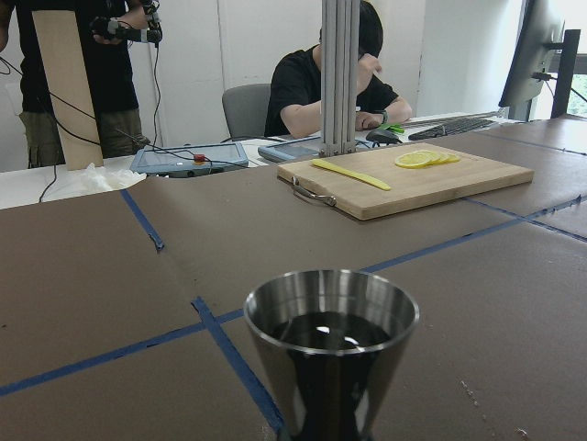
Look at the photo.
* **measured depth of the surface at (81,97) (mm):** 1119
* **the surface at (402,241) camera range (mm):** 473
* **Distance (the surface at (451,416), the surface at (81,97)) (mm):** 1172
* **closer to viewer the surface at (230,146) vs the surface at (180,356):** surface at (180,356)
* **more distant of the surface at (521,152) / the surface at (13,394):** surface at (521,152)
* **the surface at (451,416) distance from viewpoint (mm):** 251
